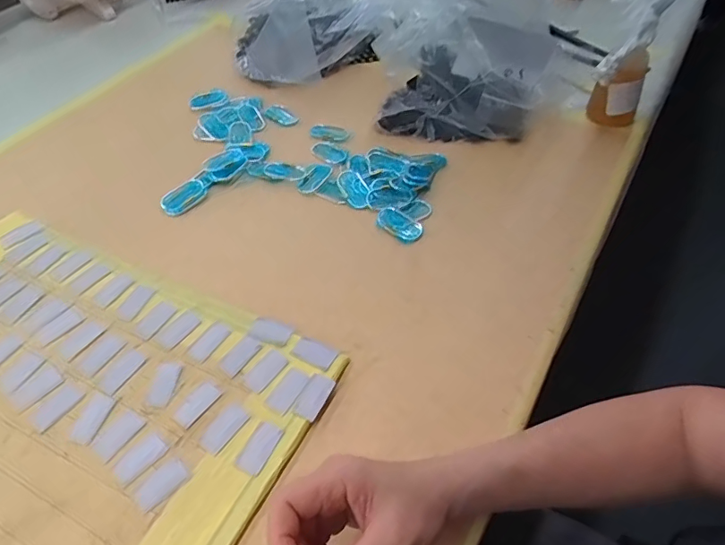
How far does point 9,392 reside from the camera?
1.510 ft

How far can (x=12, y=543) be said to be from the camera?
0.380 metres

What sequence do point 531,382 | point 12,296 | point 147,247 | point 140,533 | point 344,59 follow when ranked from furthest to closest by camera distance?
1. point 344,59
2. point 147,247
3. point 12,296
4. point 531,382
5. point 140,533

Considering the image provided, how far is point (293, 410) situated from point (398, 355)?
0.114m

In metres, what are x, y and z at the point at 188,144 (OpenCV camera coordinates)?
(-0.256, -0.188, 0.732)

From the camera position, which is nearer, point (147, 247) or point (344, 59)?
point (147, 247)

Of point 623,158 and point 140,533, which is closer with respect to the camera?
point 140,533

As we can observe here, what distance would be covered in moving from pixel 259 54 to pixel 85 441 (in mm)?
607

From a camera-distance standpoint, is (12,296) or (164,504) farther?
(12,296)

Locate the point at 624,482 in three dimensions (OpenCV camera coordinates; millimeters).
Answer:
(193, 154, 366)

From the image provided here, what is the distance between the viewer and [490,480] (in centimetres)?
34.9

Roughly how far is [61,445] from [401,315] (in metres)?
0.329

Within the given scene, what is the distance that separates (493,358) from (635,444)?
0.140 m

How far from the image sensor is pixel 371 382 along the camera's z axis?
0.463 m

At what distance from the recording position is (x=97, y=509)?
0.394 meters

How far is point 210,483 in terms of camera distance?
1.325 ft

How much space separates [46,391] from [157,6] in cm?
83.2

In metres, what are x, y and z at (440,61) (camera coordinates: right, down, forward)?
(0.106, -0.286, 0.675)

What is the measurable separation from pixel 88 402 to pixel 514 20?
825 mm

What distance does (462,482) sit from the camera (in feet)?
1.122

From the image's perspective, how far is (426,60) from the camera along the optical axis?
2.258 feet

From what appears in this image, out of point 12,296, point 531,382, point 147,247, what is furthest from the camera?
point 147,247

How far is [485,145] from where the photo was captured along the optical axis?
712mm
